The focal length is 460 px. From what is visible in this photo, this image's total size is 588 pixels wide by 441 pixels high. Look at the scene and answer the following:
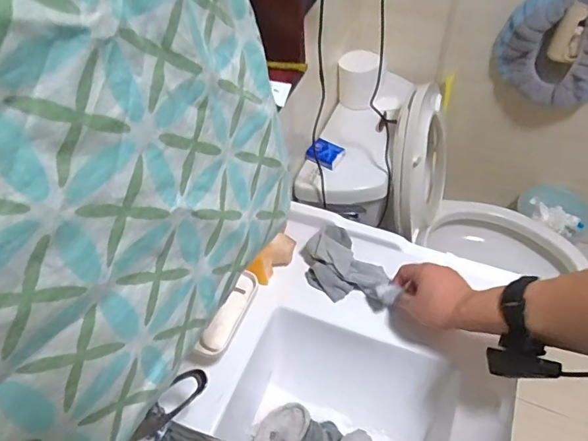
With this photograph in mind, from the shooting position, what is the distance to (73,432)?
0.708 feet

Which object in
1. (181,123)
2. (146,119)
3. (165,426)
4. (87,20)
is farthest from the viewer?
(165,426)

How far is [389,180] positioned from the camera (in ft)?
3.385

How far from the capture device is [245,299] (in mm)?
669

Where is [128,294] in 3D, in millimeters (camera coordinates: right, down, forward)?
(-81, 36, 226)

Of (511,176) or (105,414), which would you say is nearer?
(105,414)

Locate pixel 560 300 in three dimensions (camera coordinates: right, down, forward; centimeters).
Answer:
(26.6, 8.0, 45.9)

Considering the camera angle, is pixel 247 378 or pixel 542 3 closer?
pixel 247 378

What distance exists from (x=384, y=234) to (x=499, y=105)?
3.000ft

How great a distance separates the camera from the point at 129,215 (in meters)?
0.208

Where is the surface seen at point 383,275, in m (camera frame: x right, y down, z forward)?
(0.141, 0.087, 0.727)

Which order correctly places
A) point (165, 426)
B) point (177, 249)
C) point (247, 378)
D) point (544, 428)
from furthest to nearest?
point (544, 428) > point (247, 378) > point (165, 426) > point (177, 249)

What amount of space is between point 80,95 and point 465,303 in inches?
20.01

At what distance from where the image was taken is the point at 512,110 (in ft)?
4.657

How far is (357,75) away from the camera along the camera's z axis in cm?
110.1

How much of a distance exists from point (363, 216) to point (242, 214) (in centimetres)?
79.7

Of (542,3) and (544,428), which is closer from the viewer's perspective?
(542,3)

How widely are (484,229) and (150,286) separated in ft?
4.467

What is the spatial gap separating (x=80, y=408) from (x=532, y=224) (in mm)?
1404

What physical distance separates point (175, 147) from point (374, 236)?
0.569 m

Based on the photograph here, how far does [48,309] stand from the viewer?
0.601 ft

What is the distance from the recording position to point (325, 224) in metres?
0.766

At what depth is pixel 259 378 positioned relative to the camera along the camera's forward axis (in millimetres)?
764
